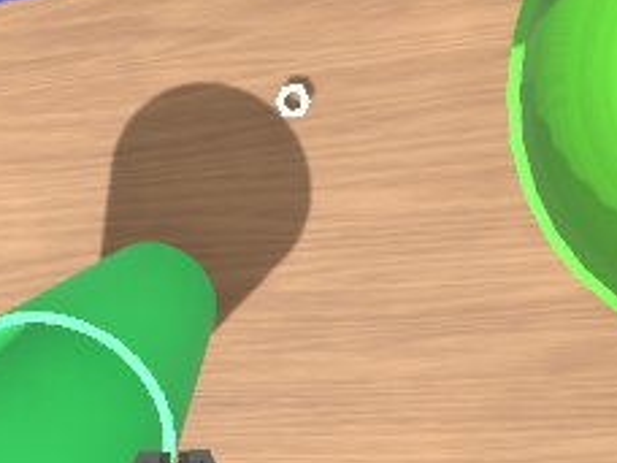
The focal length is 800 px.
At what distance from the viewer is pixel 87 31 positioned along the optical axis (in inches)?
10.83

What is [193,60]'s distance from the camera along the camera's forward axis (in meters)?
0.274

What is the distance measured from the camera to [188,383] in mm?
232

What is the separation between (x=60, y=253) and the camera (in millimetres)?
300

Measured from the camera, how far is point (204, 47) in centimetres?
27.2

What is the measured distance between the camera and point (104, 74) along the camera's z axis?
0.279 meters

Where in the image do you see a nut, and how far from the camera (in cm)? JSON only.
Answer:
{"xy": [282, 98], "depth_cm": 26.9}

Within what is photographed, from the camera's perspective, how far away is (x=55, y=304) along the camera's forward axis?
0.685ft

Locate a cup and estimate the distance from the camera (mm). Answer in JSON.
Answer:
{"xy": [77, 393], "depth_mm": 268}

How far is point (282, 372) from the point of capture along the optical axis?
11.91 inches
